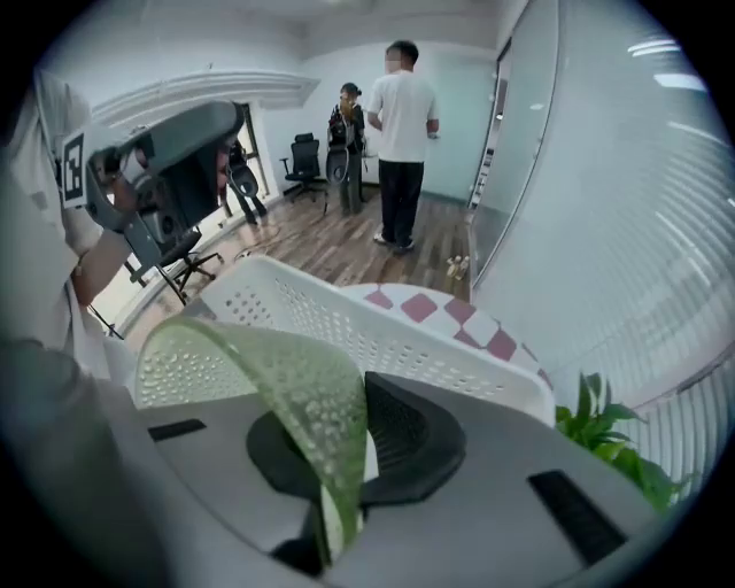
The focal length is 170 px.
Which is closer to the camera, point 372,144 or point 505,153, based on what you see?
point 505,153

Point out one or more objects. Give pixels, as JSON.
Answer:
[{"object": "cup", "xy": [276, 391]}]

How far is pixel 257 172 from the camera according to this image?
8.374ft

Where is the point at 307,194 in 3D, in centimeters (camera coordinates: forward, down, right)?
(307.5, -189.5, -117.4)

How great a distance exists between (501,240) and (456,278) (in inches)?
23.62

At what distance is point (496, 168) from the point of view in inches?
49.53

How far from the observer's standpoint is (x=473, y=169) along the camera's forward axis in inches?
87.68

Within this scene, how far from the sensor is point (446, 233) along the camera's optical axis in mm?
2088

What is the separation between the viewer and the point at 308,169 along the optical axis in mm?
2785

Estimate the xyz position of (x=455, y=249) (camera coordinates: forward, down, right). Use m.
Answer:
(1.868, -0.476, 1.034)

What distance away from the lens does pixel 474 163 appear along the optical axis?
7.045ft

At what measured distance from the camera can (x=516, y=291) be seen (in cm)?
75.1

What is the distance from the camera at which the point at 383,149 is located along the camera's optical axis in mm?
1146

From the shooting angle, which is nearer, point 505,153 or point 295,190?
point 505,153

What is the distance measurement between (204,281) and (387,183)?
7.539 feet

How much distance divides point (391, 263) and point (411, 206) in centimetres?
58.9

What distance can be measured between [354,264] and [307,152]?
258.0 cm

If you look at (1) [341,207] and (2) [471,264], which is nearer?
(2) [471,264]
